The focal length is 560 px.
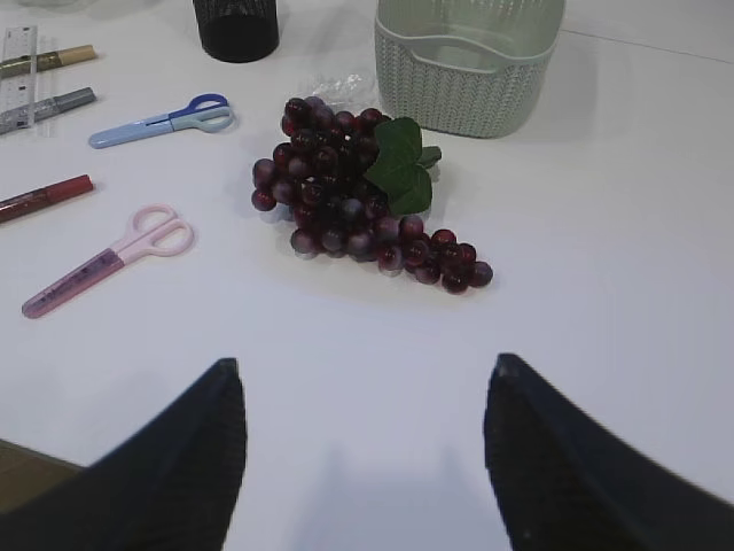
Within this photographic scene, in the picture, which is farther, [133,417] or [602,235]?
[602,235]

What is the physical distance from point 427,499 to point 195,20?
535mm

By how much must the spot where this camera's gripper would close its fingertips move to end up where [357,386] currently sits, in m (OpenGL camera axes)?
(-0.006, -0.059, -0.236)

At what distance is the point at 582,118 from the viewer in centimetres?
53.3

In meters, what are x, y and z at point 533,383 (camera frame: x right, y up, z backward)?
(0.030, -0.024, -0.102)

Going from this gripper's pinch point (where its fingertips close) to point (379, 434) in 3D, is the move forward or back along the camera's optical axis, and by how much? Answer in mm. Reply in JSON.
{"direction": "forward", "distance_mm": 218}

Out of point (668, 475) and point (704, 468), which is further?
point (704, 468)

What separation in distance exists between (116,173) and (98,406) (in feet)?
0.667

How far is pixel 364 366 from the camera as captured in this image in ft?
1.201

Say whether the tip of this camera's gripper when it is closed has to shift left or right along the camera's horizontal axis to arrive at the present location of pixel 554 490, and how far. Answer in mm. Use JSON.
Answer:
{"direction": "right", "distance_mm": 29}

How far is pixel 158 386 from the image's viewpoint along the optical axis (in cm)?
35.3

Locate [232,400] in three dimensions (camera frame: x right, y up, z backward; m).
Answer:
(-0.025, -0.027, -0.104)

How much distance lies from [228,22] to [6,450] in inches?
15.69

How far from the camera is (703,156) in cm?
50.5

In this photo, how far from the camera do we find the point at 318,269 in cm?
41.3

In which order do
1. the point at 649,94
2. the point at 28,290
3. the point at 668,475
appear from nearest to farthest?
the point at 668,475 < the point at 28,290 < the point at 649,94

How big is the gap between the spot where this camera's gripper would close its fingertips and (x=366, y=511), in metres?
0.224

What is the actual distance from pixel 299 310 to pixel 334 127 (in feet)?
0.453

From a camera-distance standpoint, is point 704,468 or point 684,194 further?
point 684,194

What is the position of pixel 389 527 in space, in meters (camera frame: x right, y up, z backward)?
(0.011, -0.149, -0.308)

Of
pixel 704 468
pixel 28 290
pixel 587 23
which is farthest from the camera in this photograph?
pixel 587 23

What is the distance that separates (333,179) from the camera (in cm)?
40.4

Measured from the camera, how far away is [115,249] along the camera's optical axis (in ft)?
1.342

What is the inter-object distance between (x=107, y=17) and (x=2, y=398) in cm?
43.2

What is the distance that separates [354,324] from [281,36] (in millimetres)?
362

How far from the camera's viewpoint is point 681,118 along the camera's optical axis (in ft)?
1.766

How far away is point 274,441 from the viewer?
0.334 metres
